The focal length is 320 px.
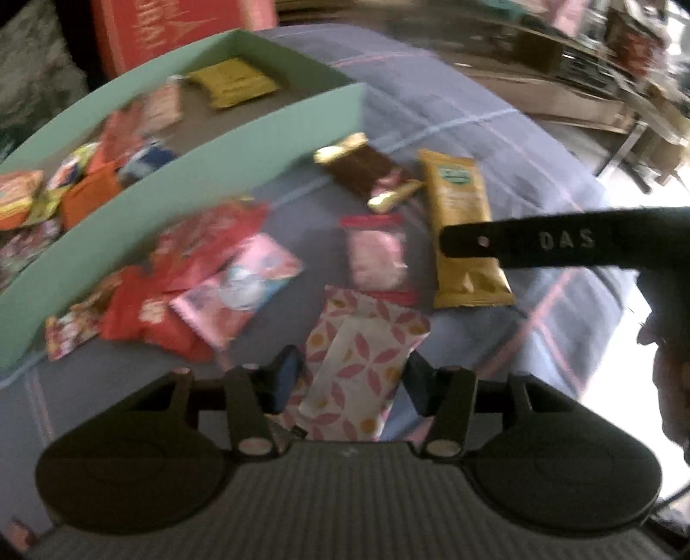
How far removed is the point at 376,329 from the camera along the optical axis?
0.137m

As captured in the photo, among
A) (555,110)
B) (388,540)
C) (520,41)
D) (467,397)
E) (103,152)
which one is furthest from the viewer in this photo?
(555,110)

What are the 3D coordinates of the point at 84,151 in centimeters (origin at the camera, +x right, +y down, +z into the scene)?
(-26.1, -12.4, 22.0)

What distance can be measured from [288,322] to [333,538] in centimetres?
14.7

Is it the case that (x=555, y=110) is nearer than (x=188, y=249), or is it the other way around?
(x=188, y=249)

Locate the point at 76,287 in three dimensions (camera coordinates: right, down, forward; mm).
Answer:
(-188, 8, 163)

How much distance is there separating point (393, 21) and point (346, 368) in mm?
910

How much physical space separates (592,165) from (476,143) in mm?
1332

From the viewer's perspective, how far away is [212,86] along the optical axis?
269 mm

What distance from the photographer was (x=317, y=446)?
0.199 feet

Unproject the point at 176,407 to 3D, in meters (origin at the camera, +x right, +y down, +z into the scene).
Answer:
(-0.043, 0.033, 0.068)

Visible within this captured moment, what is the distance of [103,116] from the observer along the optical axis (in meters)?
0.262

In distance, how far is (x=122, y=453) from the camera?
4.7cm

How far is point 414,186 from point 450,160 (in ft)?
0.141

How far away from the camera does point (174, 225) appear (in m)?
0.197

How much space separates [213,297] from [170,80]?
27.8cm

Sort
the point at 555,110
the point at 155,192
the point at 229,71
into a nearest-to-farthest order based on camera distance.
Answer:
the point at 155,192
the point at 229,71
the point at 555,110

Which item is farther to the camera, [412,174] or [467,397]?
[412,174]

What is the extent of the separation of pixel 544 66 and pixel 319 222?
1.179 metres

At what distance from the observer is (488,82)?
2.635ft

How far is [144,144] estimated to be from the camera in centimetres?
23.2

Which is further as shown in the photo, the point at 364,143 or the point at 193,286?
the point at 364,143

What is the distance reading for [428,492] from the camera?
47 mm
